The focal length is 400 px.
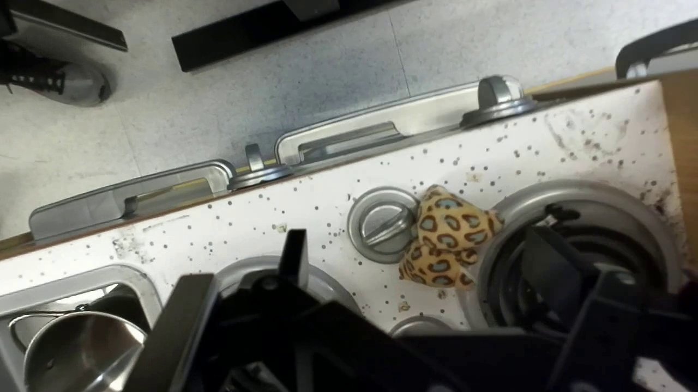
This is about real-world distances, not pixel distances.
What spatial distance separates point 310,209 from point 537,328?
0.159 metres

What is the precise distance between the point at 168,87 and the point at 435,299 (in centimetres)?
77.0

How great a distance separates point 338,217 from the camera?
10.37 inches

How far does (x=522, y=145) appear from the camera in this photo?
236 mm

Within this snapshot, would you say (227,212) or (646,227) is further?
(227,212)

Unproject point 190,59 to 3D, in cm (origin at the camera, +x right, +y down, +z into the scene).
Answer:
(-31.3, -27.3, 79.4)

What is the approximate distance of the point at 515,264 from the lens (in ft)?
0.788

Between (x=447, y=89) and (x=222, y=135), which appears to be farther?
(x=222, y=135)

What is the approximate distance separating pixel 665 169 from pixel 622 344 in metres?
0.194

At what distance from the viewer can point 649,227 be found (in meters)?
0.224

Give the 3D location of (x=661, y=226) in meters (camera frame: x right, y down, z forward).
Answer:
(0.175, 0.017, 0.224)

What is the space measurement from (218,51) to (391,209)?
26.38 inches

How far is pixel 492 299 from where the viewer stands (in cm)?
24.5

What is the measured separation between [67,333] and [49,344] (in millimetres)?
17

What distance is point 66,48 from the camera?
0.834 meters

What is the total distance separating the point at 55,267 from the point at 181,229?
104mm

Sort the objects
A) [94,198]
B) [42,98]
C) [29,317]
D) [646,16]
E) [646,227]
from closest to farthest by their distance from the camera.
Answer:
1. [646,227]
2. [29,317]
3. [94,198]
4. [646,16]
5. [42,98]

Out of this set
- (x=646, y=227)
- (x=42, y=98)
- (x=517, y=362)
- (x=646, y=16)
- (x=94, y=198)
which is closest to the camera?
(x=517, y=362)

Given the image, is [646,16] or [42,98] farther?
[42,98]

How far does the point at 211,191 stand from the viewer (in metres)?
0.406

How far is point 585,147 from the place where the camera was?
9.10 inches

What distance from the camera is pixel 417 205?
0.825 feet

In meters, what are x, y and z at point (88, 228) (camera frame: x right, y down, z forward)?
(-0.277, 0.034, 0.427)
